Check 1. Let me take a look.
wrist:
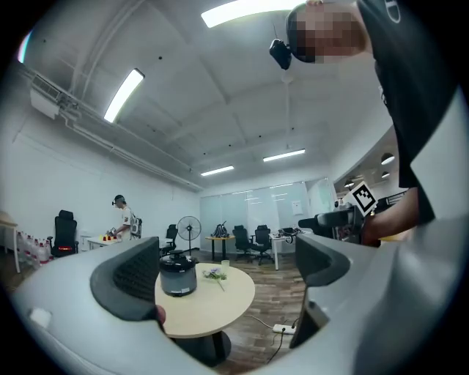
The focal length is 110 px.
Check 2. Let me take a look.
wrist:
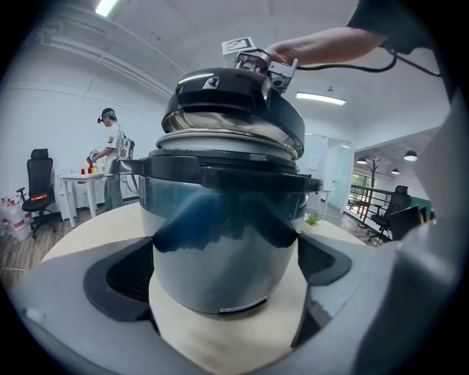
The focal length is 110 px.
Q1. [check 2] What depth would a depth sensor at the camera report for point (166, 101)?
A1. Approximately 257 cm

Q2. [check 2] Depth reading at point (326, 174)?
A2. Approximately 310 cm

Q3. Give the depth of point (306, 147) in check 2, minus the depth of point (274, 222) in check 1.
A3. -64 cm

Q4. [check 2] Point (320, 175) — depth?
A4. Approximately 306 cm

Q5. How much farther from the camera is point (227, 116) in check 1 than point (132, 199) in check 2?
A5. 56 cm

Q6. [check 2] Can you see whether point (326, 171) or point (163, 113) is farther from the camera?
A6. Point (326, 171)

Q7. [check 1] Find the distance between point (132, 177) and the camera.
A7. Approximately 269 cm

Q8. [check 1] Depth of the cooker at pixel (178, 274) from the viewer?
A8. Approximately 53 cm

